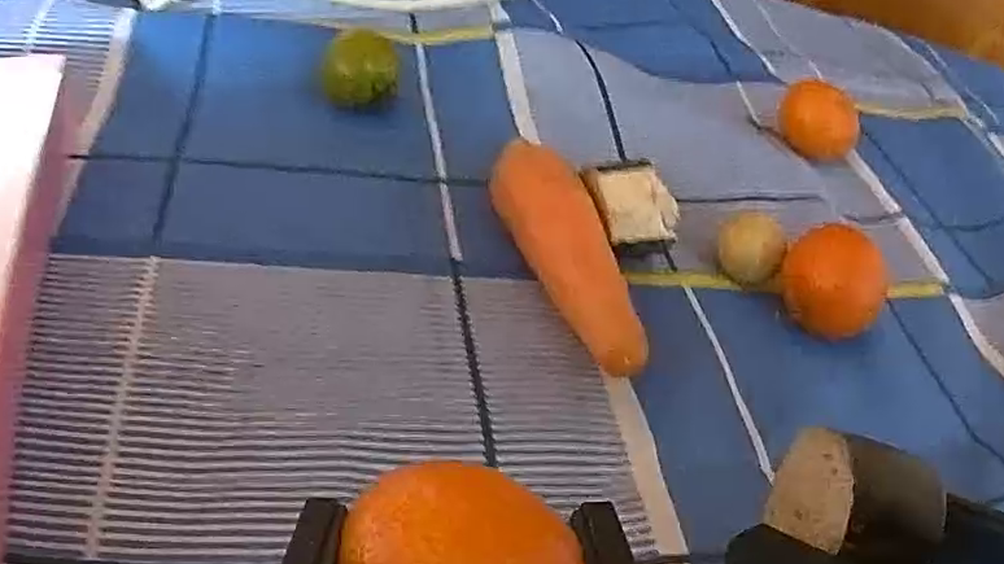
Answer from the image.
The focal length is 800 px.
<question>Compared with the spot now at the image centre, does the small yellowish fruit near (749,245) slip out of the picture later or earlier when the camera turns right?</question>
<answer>later</answer>
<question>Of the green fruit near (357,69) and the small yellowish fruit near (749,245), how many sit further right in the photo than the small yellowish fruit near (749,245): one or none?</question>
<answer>none</answer>
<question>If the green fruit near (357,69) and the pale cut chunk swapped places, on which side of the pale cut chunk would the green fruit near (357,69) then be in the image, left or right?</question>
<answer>right</answer>
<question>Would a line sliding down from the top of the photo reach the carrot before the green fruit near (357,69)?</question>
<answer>no</answer>
